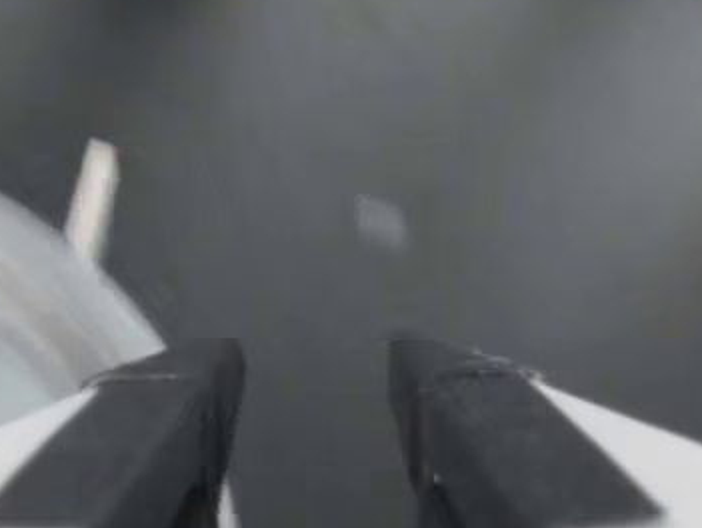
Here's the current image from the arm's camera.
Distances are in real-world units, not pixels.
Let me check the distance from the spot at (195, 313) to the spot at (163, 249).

approximately 0.028 meters

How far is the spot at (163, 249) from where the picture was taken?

approximately 0.433 meters

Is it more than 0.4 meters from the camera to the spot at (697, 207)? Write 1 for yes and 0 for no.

1

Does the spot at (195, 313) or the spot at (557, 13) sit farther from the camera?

the spot at (557, 13)

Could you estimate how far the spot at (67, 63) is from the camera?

approximately 0.478 meters

